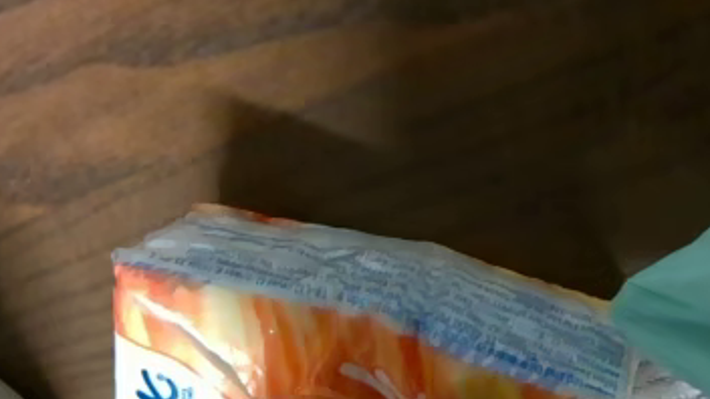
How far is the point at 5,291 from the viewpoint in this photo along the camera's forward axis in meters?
0.146

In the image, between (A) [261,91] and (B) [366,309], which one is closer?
(B) [366,309]

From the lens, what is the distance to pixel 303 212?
0.110 metres

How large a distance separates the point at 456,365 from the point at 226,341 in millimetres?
32

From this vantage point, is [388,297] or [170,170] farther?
[170,170]

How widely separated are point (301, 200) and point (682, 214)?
59 mm

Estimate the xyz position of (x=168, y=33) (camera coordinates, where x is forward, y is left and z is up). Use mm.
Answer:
(113, 30, 27)

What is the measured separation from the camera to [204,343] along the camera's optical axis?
0.300 feet

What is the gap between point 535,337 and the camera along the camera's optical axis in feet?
0.278

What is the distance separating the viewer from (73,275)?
136 mm

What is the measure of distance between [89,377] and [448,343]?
0.303ft

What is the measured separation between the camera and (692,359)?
6.9 centimetres

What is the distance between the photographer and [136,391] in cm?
9.7

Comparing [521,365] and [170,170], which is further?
[170,170]

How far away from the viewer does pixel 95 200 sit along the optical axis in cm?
12.9

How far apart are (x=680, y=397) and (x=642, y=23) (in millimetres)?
54

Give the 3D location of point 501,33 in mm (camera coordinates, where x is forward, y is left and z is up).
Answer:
(91, -20, 23)

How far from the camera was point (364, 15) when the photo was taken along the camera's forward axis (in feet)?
0.323

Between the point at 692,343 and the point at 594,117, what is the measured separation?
0.110 ft

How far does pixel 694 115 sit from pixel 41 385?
0.466ft

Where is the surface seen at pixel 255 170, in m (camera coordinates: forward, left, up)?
(0.112, 0.016, 0.005)
